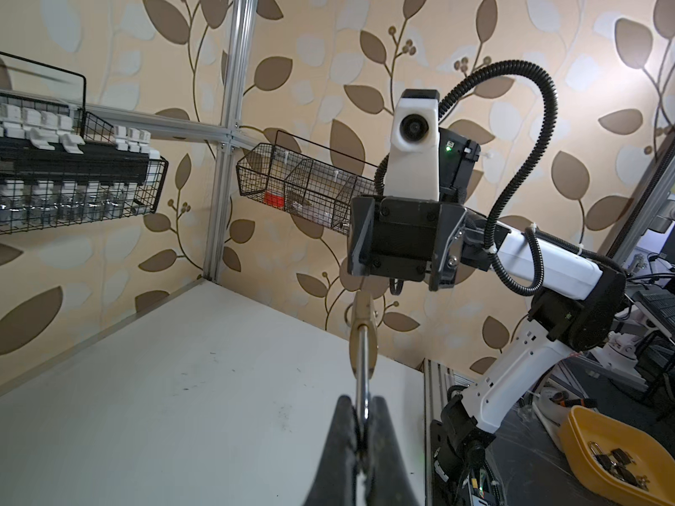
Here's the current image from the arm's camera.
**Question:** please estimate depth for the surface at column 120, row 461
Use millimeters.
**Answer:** 451 millimeters

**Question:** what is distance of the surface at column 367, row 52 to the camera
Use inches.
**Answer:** 26.6 inches

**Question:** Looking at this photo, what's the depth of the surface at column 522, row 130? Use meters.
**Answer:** 0.617 meters

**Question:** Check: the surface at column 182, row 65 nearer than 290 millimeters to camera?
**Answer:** nope

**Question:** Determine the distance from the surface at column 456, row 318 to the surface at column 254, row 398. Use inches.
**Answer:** 22.0 inches

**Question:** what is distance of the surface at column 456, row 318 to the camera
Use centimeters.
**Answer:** 78.9 centimeters

